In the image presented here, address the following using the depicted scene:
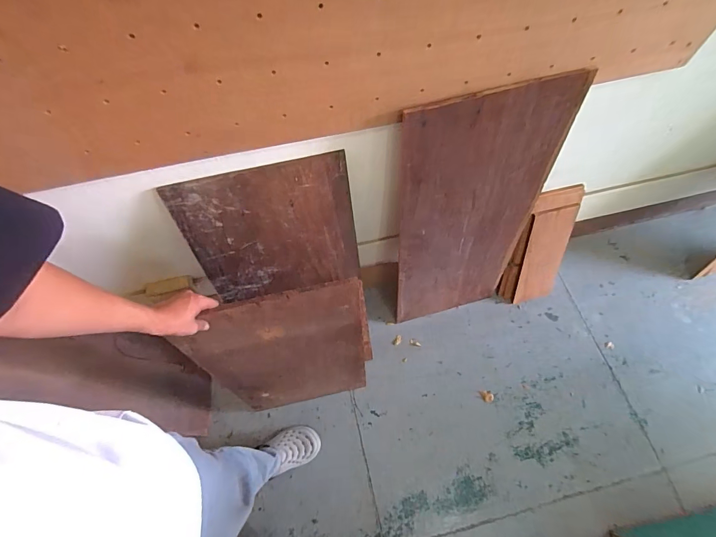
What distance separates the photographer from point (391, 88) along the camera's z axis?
0.640 m

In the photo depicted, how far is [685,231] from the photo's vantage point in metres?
1.497

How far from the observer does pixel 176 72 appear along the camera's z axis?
52.9 cm

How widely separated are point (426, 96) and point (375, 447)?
1.068 meters

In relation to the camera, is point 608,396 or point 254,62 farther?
point 608,396

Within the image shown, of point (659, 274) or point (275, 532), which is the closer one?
point (275, 532)

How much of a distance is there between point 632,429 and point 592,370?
0.207m

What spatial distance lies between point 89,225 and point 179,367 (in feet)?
1.804

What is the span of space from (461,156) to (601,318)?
3.375 feet

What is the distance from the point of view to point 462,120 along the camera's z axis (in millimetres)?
692

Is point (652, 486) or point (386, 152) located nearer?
point (386, 152)

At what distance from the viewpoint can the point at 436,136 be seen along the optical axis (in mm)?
708

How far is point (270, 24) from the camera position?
19.73 inches

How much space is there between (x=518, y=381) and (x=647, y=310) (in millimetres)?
596

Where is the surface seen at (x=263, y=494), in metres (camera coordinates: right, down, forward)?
(-0.296, 0.710, 1.155)

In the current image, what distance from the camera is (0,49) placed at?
454 mm

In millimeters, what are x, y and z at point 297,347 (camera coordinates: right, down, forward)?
(-146, 190, 882)

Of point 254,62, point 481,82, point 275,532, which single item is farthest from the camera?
point 275,532

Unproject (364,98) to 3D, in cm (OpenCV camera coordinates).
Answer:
(1.1, -29.7, 64.3)

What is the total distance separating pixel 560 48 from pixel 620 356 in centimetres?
113.8

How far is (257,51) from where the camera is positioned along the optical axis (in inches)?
20.74

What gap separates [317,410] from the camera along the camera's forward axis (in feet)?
4.168

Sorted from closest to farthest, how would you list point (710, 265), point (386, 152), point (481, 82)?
point (481, 82) → point (386, 152) → point (710, 265)
